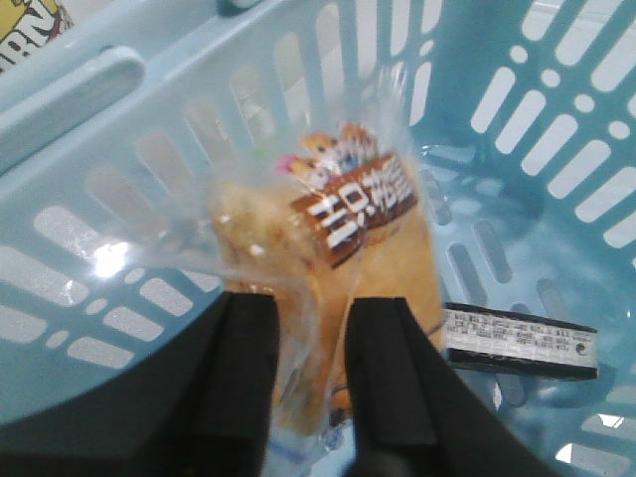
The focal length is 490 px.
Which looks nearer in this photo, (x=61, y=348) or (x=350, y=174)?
(x=350, y=174)

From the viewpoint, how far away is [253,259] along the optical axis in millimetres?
129

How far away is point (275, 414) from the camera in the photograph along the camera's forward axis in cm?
13.8

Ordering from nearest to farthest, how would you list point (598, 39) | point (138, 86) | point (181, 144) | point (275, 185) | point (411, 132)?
point (275, 185) < point (138, 86) < point (181, 144) < point (598, 39) < point (411, 132)

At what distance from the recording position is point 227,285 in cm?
14.9

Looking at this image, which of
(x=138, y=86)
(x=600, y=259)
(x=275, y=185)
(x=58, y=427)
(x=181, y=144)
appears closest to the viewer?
(x=58, y=427)

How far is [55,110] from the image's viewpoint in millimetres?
138

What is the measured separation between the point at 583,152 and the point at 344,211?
0.168 m

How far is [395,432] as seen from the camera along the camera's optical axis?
0.232 feet

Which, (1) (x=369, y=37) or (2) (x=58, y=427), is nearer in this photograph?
(2) (x=58, y=427)

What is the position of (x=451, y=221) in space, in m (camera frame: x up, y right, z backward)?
(-0.003, 0.079, -0.291)

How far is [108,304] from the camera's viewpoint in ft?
0.712

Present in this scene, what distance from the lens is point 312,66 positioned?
0.659ft

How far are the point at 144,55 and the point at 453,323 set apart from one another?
6.49 inches

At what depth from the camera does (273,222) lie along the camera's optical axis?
0.124 metres

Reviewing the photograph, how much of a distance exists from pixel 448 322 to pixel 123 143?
0.502 ft

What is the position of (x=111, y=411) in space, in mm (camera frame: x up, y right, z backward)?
(-27, -29, -68)

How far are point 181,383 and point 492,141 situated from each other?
0.825ft

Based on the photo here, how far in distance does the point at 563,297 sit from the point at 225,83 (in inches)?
8.35

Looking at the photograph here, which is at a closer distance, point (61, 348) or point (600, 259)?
point (61, 348)

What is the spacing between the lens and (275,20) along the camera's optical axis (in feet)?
0.552

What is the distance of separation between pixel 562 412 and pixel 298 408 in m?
0.161

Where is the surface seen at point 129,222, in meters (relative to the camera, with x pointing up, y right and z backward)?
(-0.002, -0.073, -0.189)
